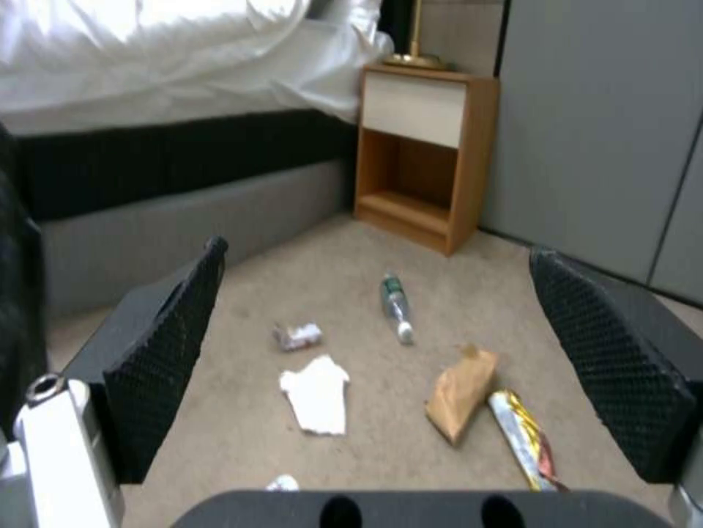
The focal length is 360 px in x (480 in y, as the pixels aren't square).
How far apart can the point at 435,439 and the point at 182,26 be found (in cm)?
77.9

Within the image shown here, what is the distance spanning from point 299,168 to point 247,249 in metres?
0.275

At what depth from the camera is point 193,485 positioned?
47.4 centimetres

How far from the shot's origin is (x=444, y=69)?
1.187 m

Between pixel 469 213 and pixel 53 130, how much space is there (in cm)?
113.1

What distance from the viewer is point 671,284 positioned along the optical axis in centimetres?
102.8

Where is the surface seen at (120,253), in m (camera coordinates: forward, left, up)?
(0.795, 0.507, 0.028)

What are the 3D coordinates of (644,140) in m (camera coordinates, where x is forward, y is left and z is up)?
(1.007, -0.857, 0.281)

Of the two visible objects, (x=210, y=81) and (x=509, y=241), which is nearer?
(x=210, y=81)

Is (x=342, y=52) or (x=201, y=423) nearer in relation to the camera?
(x=201, y=423)

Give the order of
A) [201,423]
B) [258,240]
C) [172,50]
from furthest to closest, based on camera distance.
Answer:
[258,240] > [172,50] > [201,423]

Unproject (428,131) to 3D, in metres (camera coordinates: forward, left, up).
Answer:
(1.104, -0.251, 0.321)

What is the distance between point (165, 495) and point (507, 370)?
0.616 metres

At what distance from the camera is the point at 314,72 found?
106.9cm

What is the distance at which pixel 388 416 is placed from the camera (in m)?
0.594

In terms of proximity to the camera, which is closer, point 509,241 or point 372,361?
point 372,361

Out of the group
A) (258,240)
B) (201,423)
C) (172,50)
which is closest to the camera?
(201,423)

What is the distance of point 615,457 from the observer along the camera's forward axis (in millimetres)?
566

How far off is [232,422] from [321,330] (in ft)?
0.841

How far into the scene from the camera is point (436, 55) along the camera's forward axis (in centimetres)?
132.0

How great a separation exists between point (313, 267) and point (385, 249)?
261 millimetres

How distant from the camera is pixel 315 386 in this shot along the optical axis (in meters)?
0.634

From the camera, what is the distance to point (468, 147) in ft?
3.523
